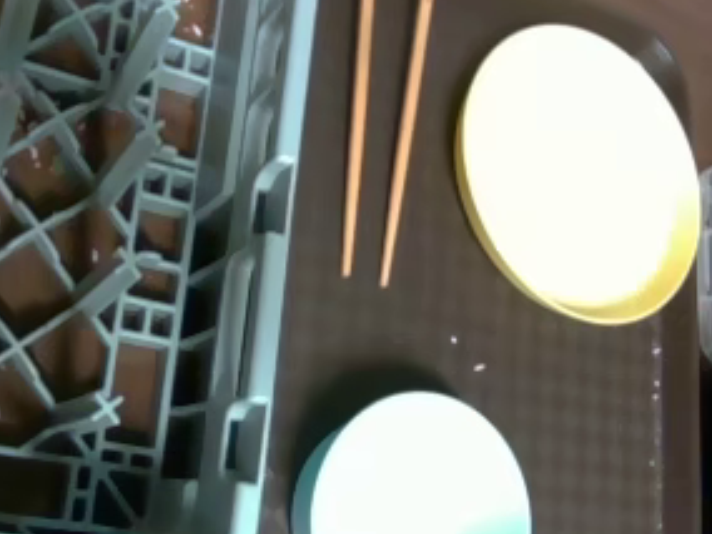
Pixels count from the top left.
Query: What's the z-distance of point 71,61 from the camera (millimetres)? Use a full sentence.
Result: From the viewpoint of this photo, point 71,61 is 375 millimetres away.
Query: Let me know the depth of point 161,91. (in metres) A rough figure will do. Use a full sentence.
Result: From the lens, point 161,91 is about 0.40 metres away.
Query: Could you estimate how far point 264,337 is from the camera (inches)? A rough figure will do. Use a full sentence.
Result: The camera is separated from point 264,337 by 12 inches.
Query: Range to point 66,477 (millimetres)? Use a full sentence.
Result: Measured from the camera, point 66,477 is 328 millimetres away.
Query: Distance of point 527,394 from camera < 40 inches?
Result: Yep.
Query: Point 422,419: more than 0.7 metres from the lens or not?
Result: Nope.
